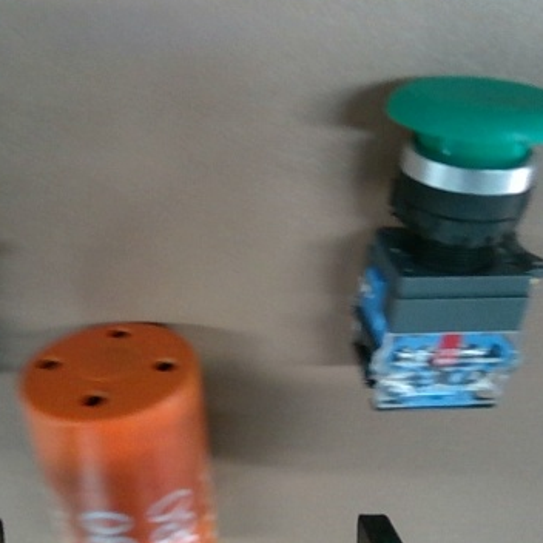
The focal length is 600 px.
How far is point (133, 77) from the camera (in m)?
0.137
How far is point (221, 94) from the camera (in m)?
0.140
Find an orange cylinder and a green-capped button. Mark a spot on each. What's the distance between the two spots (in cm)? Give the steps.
Orange cylinder: pixel (113, 394), depth ~ 14.4 cm
Green-capped button: pixel (469, 121), depth ~ 11.8 cm
Offset across the image ~ 9.5 cm
Depth offset = 14.4 - 11.8 = 2.6 cm
Distance = sqrt(offset across the image**2 + depth offset**2) = sqrt(9.5**2 + 2.6**2) = 9.8 cm
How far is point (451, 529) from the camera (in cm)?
21.4
